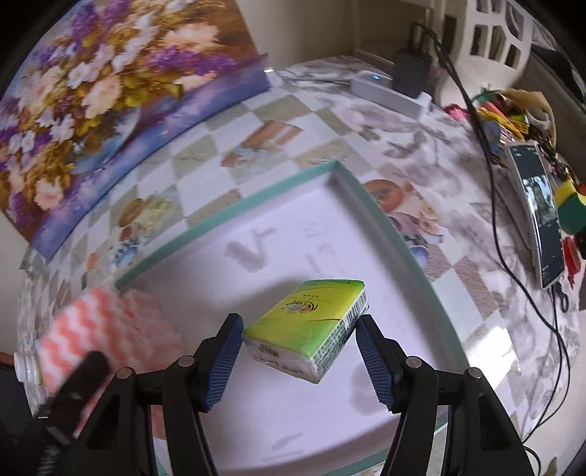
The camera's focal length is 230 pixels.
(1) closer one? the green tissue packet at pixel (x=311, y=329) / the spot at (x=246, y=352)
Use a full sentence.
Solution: The green tissue packet at pixel (x=311, y=329) and the spot at (x=246, y=352) differ in depth, and the closer of them is the green tissue packet at pixel (x=311, y=329).
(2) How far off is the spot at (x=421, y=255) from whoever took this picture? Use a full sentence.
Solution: The spot at (x=421, y=255) lies at roughly 17.6 centimeters from the camera.
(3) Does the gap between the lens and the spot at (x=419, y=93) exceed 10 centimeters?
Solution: Yes.
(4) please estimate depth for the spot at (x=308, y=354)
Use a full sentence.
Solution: From where the picture was taken, the spot at (x=308, y=354) is about 8.4 centimeters away.
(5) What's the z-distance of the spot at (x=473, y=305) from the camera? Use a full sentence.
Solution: From where the picture was taken, the spot at (x=473, y=305) is about 15.3 centimeters away.
